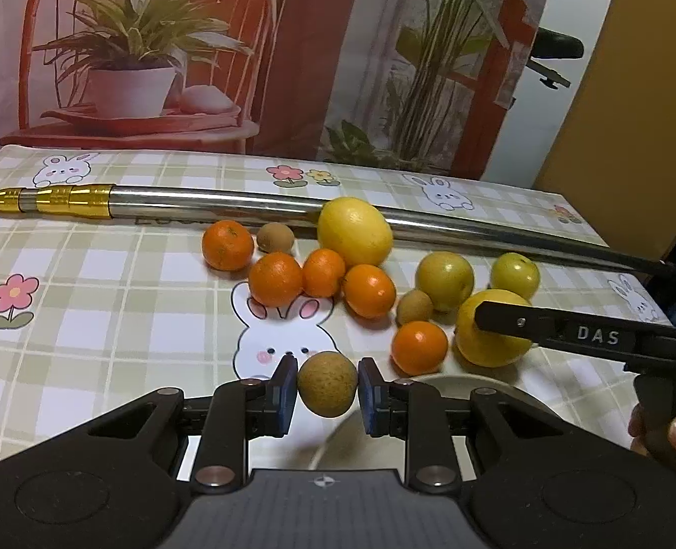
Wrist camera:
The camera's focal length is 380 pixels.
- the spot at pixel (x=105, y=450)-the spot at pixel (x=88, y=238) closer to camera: The spot at pixel (x=105, y=450).
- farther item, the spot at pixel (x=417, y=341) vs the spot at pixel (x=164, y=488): The spot at pixel (x=417, y=341).
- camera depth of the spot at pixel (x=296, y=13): 0.449 m.
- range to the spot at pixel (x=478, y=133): 0.680 m.
